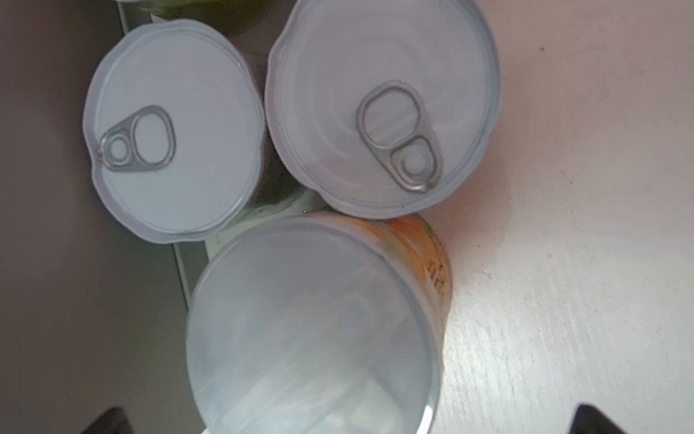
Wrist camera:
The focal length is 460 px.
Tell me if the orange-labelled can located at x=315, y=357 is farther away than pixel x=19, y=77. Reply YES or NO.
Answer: NO
